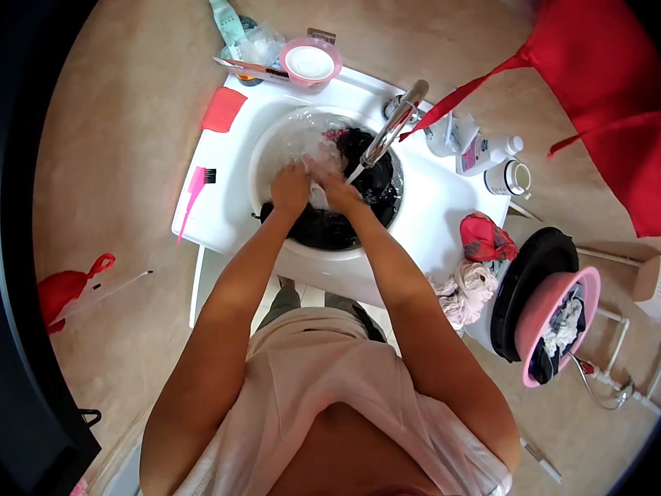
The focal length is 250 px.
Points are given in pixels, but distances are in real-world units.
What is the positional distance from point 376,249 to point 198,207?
0.41m

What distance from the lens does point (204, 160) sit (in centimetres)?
50.8

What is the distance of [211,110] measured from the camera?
1.553 ft

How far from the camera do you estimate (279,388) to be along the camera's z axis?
0.816 ft

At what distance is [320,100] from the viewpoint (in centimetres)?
50.4

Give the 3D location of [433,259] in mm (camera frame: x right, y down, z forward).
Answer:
(300, 35, 695)

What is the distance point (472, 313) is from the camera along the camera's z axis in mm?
547

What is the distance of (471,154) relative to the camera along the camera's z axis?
0.49m

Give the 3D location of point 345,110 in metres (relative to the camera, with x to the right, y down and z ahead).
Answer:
(0.037, -0.307, 0.508)

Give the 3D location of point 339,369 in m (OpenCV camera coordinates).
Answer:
(0.012, 0.149, 0.285)

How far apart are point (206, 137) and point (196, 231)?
0.22 metres

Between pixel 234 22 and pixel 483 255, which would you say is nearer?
pixel 234 22

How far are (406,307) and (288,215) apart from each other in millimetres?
266

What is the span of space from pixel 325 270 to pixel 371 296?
11.8cm

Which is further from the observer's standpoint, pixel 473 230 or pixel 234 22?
pixel 473 230

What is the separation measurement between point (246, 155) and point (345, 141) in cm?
23.0

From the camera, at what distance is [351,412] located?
26.1 cm

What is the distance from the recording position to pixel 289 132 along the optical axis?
1.719ft

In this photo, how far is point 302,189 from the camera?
50.2 cm

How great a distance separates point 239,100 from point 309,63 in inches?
8.10
